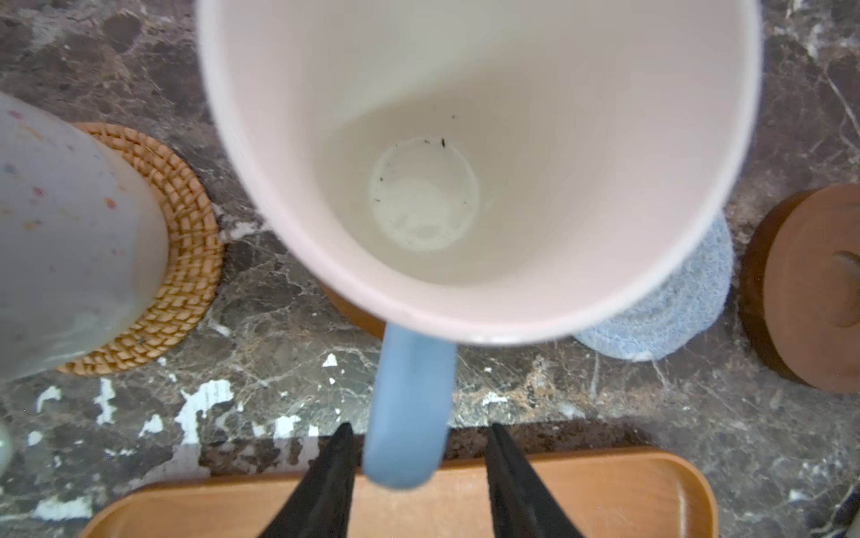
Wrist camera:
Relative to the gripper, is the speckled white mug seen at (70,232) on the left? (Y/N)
Y
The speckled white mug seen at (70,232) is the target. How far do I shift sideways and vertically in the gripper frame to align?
Go 4.0 in to the left and 2.3 in up.
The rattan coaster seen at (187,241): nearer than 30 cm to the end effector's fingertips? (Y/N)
Y
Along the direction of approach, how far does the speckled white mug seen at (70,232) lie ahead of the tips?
0.8 in along the approach axis.
